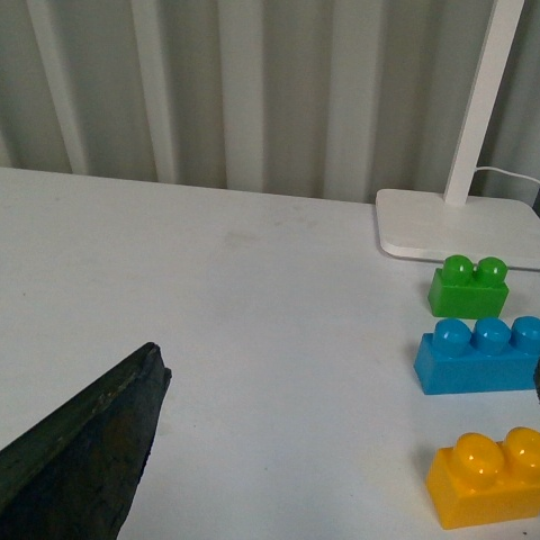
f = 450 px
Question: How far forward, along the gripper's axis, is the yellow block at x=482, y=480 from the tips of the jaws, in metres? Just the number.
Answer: 0.072

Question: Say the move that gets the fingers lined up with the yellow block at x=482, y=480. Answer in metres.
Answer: right: 0.085, down: 0.146

